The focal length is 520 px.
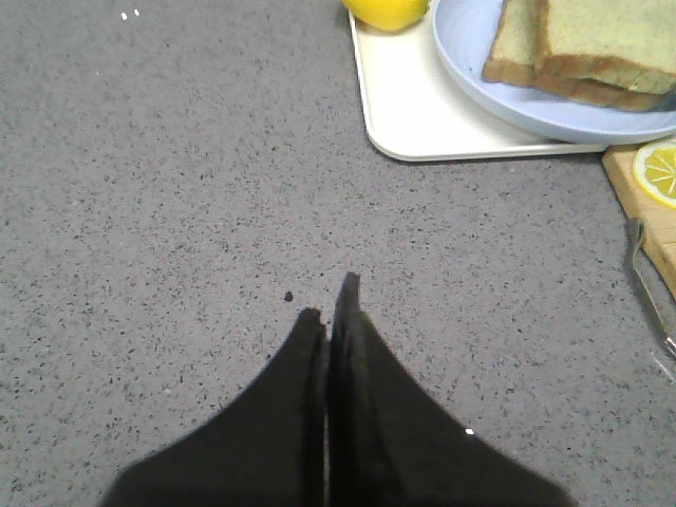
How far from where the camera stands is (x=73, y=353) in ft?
0.976

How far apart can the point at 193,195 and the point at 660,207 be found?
31.4 cm

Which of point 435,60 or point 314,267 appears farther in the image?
point 435,60

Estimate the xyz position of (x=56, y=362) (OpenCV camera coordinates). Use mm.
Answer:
(-159, 75, 294)

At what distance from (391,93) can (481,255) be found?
16.1 cm

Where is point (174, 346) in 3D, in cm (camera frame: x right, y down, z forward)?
(-9.5, 6.7, 30.0)

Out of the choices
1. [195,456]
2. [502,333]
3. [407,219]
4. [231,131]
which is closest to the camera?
[195,456]

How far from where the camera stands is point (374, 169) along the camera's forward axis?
37.9 centimetres

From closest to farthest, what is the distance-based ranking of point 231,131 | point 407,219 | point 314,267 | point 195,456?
1. point 195,456
2. point 314,267
3. point 407,219
4. point 231,131

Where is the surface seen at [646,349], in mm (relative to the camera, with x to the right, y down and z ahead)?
(180, 70, 306)

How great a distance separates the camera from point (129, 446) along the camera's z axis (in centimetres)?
27.0

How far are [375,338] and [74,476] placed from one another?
0.764 feet

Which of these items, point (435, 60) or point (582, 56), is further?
point (435, 60)

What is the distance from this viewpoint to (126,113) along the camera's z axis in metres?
0.407

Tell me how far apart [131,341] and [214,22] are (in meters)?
0.306

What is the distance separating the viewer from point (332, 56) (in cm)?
45.2

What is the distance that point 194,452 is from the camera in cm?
6.3

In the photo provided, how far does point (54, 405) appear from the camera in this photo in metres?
0.281

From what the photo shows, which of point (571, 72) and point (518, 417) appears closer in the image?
point (518, 417)

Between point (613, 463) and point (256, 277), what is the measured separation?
22.2 cm

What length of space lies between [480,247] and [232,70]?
0.253 m

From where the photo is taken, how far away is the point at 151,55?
0.446 metres

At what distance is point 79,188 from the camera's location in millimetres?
365
